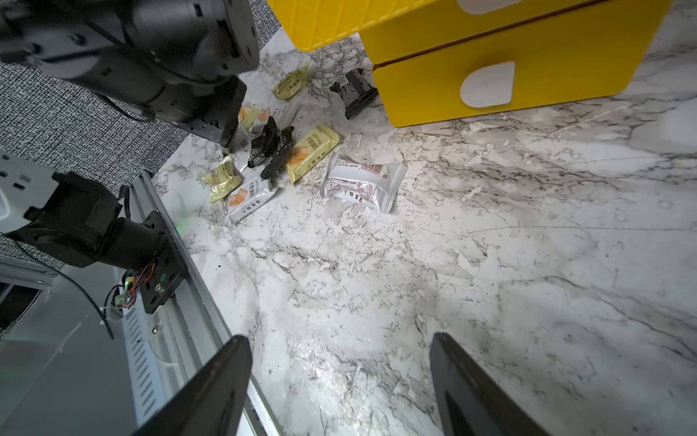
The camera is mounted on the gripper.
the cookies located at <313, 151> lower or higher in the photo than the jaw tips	Higher.
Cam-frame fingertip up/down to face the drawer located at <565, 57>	Up.
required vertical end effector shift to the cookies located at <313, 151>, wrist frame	Up: 0.4 inches.
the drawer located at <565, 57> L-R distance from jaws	Right: 6.4 inches.
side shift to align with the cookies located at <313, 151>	Left: 1.4 inches.
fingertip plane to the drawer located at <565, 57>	5.7 inches.
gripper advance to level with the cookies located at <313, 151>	10.1 inches.
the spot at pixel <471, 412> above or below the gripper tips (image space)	Below.
